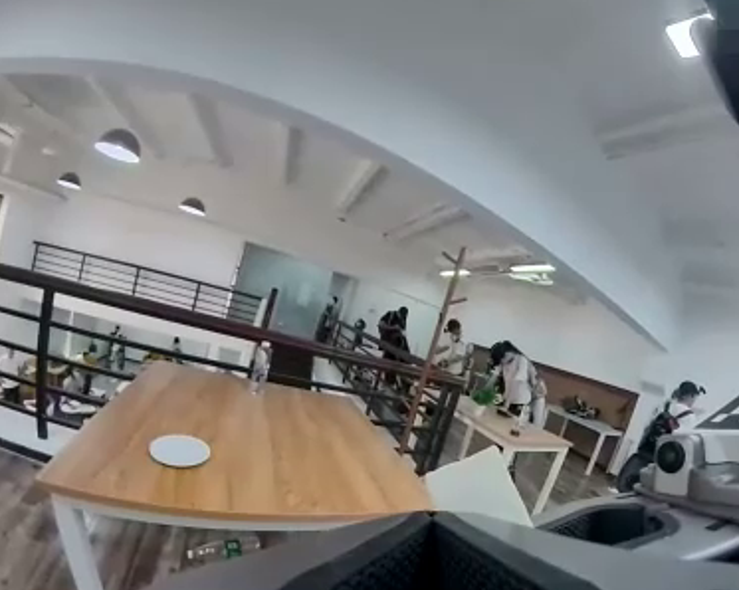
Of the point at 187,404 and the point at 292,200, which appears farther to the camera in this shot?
the point at 292,200

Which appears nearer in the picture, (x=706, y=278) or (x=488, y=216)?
(x=488, y=216)

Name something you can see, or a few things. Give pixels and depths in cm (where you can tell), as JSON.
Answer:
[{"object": "table", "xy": [272, 462], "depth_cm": 79.1}, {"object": "railing", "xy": [44, 325]}, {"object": "plate", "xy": [177, 450], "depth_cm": 69.6}]

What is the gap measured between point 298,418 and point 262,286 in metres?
7.09

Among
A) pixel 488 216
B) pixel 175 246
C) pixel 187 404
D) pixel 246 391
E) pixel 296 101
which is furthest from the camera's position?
pixel 175 246

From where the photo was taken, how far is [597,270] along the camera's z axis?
240.0cm

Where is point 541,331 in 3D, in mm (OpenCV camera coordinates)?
(3465, 637, 5400)

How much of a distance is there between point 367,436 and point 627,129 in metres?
3.12

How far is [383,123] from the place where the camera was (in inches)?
70.90

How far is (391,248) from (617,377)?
5.72 meters

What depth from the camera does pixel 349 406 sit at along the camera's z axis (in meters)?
1.51

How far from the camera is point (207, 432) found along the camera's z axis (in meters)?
0.85

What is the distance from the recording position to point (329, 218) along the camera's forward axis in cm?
759.1

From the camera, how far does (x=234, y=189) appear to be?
22.926 ft

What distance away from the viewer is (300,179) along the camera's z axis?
22.831ft

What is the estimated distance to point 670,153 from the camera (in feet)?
6.26

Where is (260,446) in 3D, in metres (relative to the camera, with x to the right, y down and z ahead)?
(-0.361, 0.457, 0.865)

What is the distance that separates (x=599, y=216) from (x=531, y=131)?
110.4 centimetres
